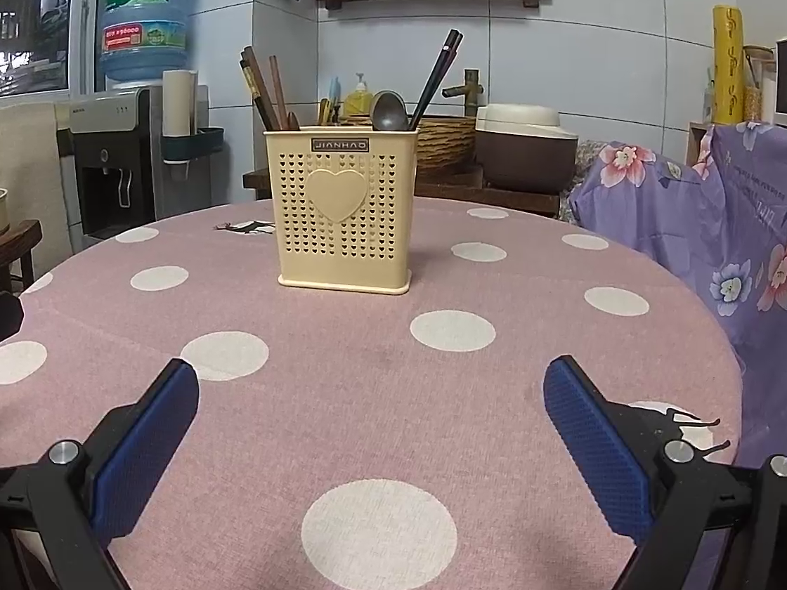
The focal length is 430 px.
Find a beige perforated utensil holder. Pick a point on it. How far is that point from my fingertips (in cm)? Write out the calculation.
Where the fingertips would meet: pixel (374, 356), depth ~ 12.9 cm
Beige perforated utensil holder: pixel (340, 182), depth ~ 38.8 cm
Forward = object depth - fingertip depth = 38.8 - 12.9 = 25.9 cm
Right of the fingertips ~ -2.8 cm
Down from the fingertips ~ -8.7 cm
Straight-line distance = sqrt(forward**2 + right**2 + down**2) = sqrt(25.9**2 + (-2.8)**2 + (-8.7)**2) = 27.5 cm
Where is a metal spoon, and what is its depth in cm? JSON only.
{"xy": [387, 109], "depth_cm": 40.8}
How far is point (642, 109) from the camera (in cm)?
113.1
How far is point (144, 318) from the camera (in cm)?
35.4
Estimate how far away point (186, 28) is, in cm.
108.6
